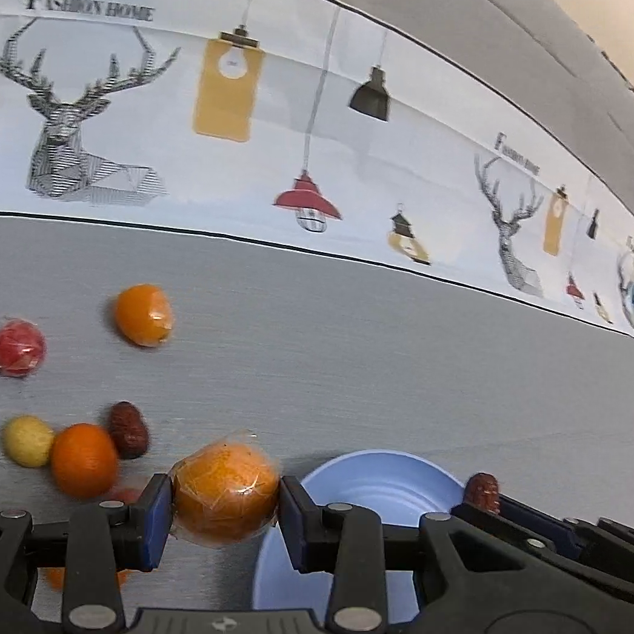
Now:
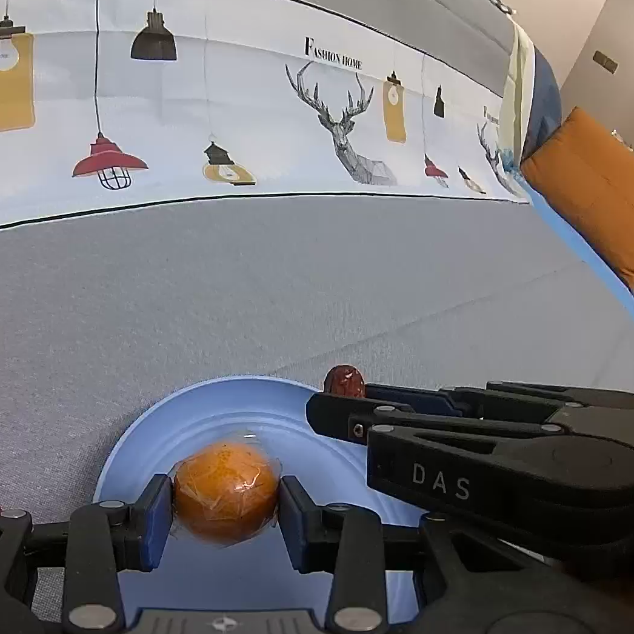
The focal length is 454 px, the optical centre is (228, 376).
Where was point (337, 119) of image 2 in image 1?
[507, 218]
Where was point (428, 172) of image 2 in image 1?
[569, 290]
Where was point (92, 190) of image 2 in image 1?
[289, 225]
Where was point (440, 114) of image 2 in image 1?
[591, 236]
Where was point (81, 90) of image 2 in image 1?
[296, 122]
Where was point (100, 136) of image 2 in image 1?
[305, 173]
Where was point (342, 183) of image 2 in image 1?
[498, 284]
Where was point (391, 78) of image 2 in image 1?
[560, 191]
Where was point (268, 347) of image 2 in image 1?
[419, 428]
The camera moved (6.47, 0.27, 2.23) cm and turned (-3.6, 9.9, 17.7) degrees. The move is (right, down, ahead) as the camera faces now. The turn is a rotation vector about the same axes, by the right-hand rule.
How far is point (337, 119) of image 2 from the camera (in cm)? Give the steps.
Match in image 1: (507, 218)
Lens distortion: too large to triangulate
Depth ≈ 58.0 cm
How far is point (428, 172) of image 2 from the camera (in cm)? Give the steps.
Match in image 1: (569, 290)
Lens distortion: too large to triangulate
Depth ≈ 70.6 cm
